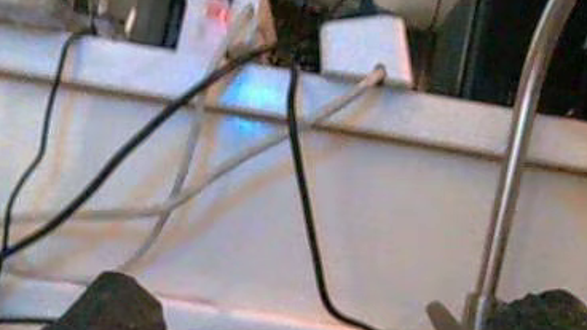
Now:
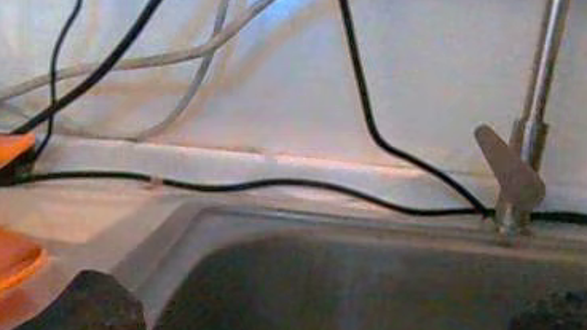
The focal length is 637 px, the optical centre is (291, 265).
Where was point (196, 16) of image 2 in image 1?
[158, 173]
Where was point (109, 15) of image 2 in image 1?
[71, 163]
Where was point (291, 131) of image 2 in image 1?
[245, 286]
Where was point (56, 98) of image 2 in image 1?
[8, 243]
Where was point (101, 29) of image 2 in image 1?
[62, 176]
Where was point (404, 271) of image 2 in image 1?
out of view
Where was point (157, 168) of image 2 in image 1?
hidden
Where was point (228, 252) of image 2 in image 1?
out of view
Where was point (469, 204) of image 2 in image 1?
out of view
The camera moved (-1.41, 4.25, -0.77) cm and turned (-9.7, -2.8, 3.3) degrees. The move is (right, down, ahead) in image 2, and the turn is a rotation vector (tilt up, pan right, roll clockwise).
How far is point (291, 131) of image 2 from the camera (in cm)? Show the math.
In image 1: (245, 286)
Lens distortion: small
Without the rotation = (245, 286) rotated by (9.7, 2.8, -3.3) degrees = (274, 179)
Disparity in y = 179 - 131 = 48 px
Pixels from centre = 179 - 265 = -86 px
Depth = (focal length × move down - pixels from centre × move ahead) / disparity = (637 × 4.25 - (-86) × (-0.77)) / 48 = (2707.25 - 66.22) / 48 = 2641.03 / 48 = 55.0 cm
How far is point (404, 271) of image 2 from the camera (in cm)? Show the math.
In image 1: out of view, so can't triangulate
Depth ≈ 47.2 cm
